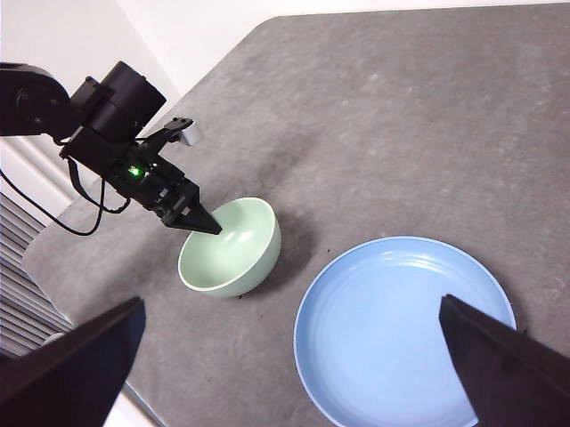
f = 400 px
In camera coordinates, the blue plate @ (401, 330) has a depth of 390 mm.
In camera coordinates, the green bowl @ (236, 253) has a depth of 526 mm.
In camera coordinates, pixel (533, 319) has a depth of 355 mm.
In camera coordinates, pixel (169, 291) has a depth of 539 mm.
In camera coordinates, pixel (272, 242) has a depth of 455 mm.
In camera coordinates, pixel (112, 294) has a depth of 579 mm.
